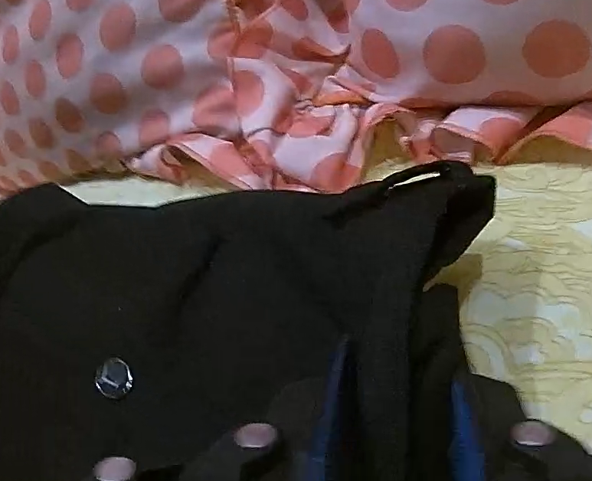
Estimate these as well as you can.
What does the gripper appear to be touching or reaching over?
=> Black fabric
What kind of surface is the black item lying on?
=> A pale yellow patterned fabric
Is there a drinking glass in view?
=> No
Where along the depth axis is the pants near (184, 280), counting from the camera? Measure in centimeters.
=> 16.7 centimetres
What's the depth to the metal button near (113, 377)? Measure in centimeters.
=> 15.2 centimetres
